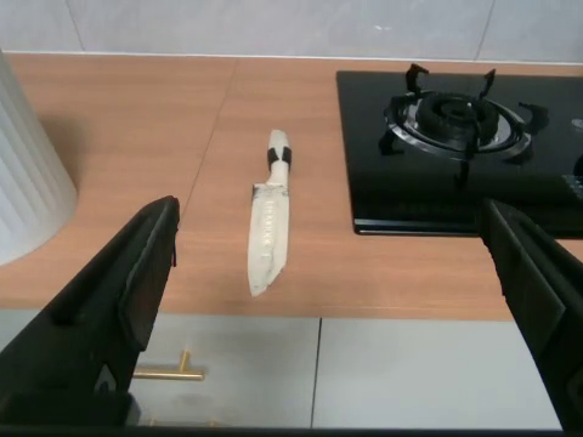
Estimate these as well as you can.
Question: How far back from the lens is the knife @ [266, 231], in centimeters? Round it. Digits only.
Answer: 44

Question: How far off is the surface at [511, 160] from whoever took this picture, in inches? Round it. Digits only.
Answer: 22

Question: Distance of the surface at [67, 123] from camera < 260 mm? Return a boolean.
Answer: false

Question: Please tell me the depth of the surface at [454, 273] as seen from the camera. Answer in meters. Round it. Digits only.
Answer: 0.42

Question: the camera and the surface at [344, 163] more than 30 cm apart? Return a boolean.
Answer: true

